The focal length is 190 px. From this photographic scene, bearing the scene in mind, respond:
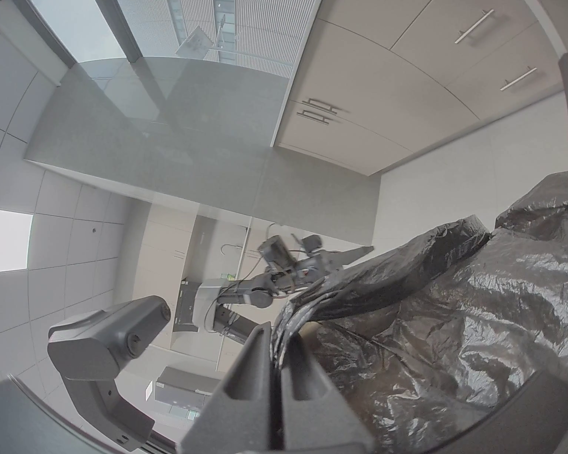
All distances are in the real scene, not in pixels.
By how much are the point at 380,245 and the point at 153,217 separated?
2787 millimetres

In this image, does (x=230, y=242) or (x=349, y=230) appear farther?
(x=230, y=242)

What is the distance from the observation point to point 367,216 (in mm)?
1215

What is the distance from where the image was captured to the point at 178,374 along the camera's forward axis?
2423 millimetres

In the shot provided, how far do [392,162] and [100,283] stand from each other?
146.29 inches

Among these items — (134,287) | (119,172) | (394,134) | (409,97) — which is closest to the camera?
(409,97)

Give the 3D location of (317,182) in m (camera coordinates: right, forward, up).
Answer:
(0.207, 1.149, 0.267)

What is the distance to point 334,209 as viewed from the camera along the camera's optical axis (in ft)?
3.822

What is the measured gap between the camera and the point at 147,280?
233.5 centimetres

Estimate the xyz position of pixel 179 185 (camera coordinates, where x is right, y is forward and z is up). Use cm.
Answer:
(-58.3, 97.7, 23.2)

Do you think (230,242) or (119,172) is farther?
(230,242)

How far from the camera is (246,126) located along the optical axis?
107.0 centimetres

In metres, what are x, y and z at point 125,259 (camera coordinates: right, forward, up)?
(-2.551, 2.507, -0.534)

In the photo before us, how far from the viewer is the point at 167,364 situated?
2.488m

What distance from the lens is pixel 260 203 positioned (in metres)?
1.072

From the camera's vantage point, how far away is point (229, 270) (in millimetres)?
2815

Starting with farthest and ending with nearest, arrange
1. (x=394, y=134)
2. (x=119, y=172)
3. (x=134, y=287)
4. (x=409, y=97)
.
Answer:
(x=134, y=287) → (x=119, y=172) → (x=394, y=134) → (x=409, y=97)

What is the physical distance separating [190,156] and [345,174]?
95.4 centimetres

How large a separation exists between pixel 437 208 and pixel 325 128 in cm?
64.5

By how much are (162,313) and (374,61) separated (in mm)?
753

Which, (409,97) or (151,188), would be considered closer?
(409,97)

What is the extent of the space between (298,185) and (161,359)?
3.548 metres

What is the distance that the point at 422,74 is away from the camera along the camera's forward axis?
1.352ft
